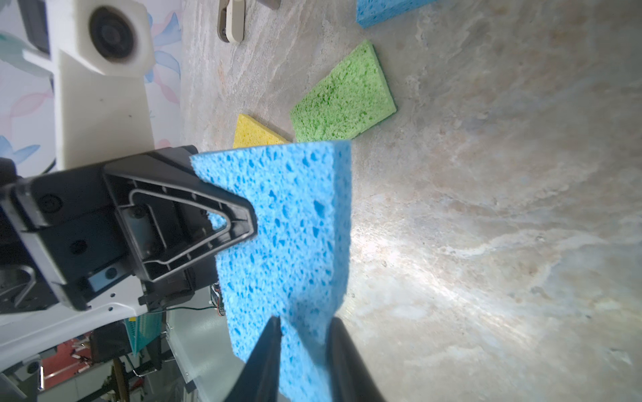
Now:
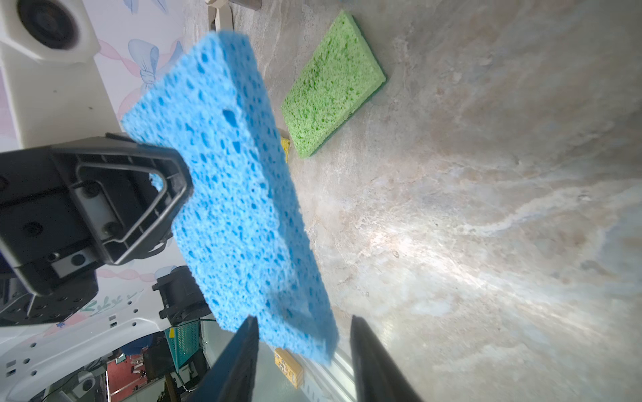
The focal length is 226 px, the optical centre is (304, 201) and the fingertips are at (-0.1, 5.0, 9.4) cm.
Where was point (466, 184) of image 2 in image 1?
[453, 213]
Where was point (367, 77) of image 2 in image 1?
[382, 106]
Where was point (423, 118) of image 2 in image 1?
[424, 151]
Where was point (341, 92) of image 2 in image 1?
[355, 113]
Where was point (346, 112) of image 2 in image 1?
[356, 132]
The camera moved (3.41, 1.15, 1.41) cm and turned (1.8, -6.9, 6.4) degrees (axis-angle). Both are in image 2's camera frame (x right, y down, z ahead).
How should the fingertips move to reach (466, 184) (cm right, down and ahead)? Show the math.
In image 1: (453, 213)
Lens distortion: small
With the camera's turn undone = (453, 213) rotated by (-1.8, 6.9, -6.4) degrees = (497, 202)
Disparity in x = 497 − 466 = 31 px
Pixels from centre = 497 − 304 = 193 px
Depth = (focal length × move right − pixels from centre × move ahead) ÷ disparity = (226 × 3.41 − 193 × 1.41) ÷ 31 = (770.66 − 272.13) ÷ 31 = 498.53 ÷ 31 = 16.1 cm
Right of the camera ≈ 11.7 cm
Down from the camera ≈ -1.1 cm
From the fingertips = (right, down, depth) − fingertips = (11.7, -1.1, 16.1) − (-0.1, 5.0, 9.4) = (11.8, -6.1, 6.7) cm
Would the fingertips close on that exact spot? no
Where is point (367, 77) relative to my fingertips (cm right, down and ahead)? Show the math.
In image 1: (382, 106)
Lens distortion: small
With the camera's turn undone = (382, 106) rotated by (-1.8, 6.9, -6.4) degrees = (401, 100)
Disparity in x = 401 − 367 = 34 px
Pixels from centre = 401 − 304 = 97 px
Depth = (focal length × move right − pixels from centre × move ahead) ÷ disparity = (226 × 3.41 − 97 × 1.41) ÷ 34 = (770.66 − 136.77) ÷ 34 = 633.89 ÷ 34 = 18.6 cm
Right of the camera ≈ 5.3 cm
Down from the camera ≈ -9.6 cm
From the fingertips = (right, down, depth) − fingertips = (5.3, -9.6, 18.6) − (-0.1, 5.0, 9.4) = (5.4, -14.6, 9.2) cm
Would the fingertips close on that exact spot? no
